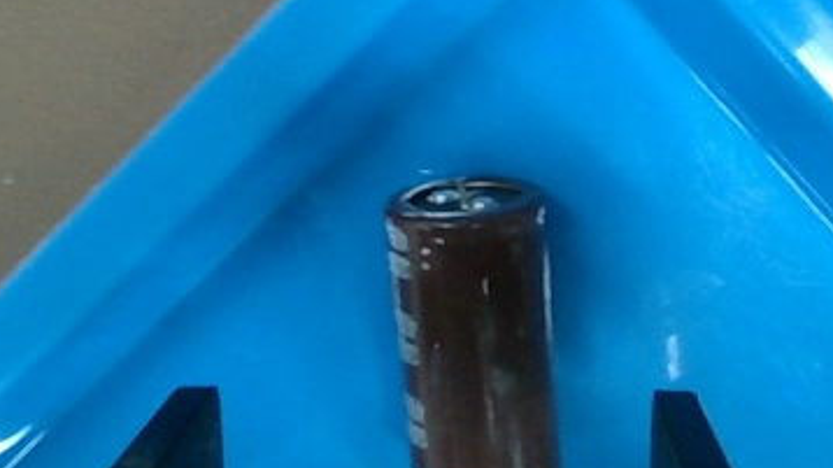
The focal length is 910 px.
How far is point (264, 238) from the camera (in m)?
0.18
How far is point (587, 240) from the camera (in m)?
0.18
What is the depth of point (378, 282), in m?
0.19
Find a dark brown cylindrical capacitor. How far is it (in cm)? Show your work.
Position in the image: (471, 278)
Opposite edges: (402, 363), (551, 351)
Size in pixels = sqrt((551 - 402)^2 + (363 - 351)^2) = 149 px
True size: about 2.7 cm
Depth = focal length * true size / size in pixels = 910 * 2.7 / 149 = 16.5 cm
